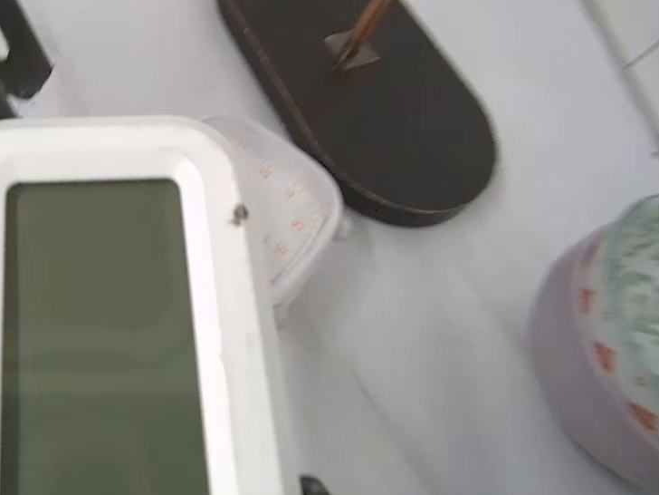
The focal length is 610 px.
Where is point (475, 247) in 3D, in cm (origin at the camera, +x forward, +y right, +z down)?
(40.4, 7.6, -0.3)

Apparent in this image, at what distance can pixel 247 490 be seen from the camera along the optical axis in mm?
87

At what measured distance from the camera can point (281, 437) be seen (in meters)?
0.09

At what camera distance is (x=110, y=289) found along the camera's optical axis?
90 mm

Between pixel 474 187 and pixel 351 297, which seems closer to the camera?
pixel 351 297

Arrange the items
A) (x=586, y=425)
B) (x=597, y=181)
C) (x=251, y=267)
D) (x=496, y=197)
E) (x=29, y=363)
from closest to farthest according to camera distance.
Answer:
1. (x=29, y=363)
2. (x=251, y=267)
3. (x=586, y=425)
4. (x=496, y=197)
5. (x=597, y=181)

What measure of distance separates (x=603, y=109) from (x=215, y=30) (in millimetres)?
276

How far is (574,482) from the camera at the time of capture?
36.6 centimetres

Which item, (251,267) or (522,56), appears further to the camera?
(522,56)

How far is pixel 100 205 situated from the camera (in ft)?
0.31

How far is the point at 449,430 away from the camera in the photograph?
13.67 inches

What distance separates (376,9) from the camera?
1.238ft

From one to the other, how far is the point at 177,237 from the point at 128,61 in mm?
292

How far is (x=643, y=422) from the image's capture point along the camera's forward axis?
0.30 m

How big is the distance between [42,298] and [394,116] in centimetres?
33.2

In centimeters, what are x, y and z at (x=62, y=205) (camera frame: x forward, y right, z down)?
(9.3, -4.3, -0.6)

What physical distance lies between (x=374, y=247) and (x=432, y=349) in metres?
0.06
